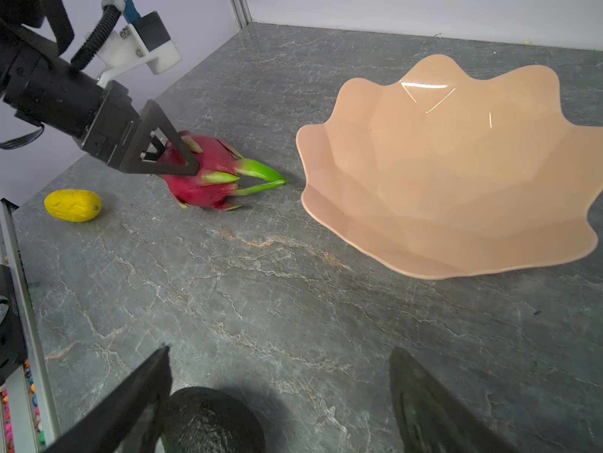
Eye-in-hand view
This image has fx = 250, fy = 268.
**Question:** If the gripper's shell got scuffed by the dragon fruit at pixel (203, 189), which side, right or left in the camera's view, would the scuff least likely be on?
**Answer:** right

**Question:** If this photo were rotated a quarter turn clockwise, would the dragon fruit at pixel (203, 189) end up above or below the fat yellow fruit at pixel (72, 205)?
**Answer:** below

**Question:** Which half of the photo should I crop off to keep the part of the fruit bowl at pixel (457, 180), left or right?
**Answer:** left

